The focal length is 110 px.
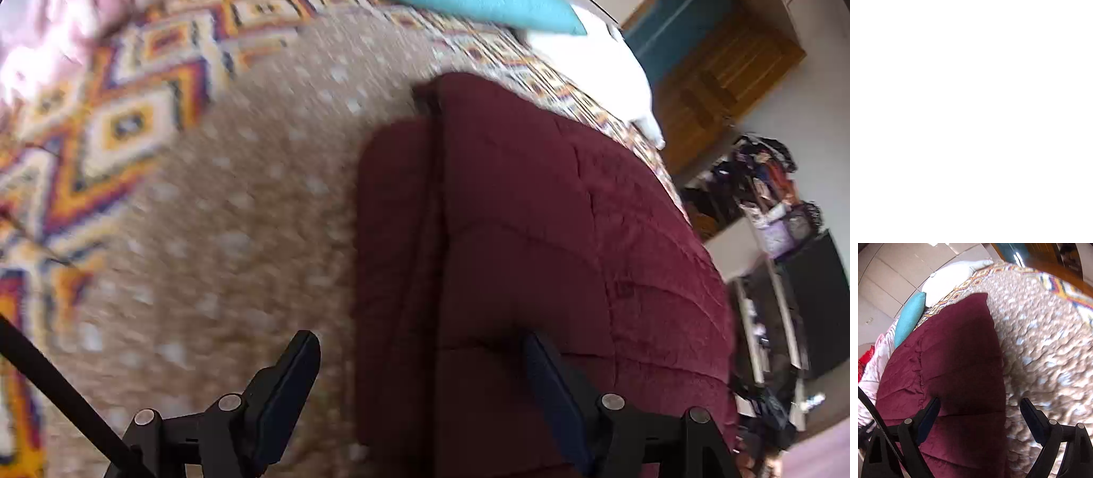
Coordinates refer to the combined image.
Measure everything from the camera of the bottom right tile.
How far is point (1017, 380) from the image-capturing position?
127mm

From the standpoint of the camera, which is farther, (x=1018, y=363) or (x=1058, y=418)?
(x=1018, y=363)

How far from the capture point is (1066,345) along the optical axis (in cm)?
10.5

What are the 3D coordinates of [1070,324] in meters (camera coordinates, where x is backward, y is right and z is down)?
(-0.110, 0.136, -0.055)

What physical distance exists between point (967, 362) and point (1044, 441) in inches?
4.89

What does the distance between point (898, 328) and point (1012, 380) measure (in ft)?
2.613

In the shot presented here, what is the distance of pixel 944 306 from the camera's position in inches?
18.86

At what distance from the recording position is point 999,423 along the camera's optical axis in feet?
0.338

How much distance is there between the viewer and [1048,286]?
6.70 inches

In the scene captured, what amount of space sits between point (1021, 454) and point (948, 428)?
0.091 meters

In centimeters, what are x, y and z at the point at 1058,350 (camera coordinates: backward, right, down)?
(-10.9, 10.2, -1.4)

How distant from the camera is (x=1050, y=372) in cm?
10.6

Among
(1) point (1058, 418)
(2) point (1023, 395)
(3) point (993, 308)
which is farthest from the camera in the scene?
(3) point (993, 308)

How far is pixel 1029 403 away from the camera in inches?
3.51

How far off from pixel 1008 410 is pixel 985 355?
7.5cm

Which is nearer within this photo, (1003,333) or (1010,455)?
(1010,455)

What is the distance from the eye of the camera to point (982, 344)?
0.152 meters

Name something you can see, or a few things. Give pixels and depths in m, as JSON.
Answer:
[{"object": "bed cover", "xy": [1054, 360], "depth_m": 0.108}, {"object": "white pillow", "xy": [947, 280], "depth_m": 0.508}]
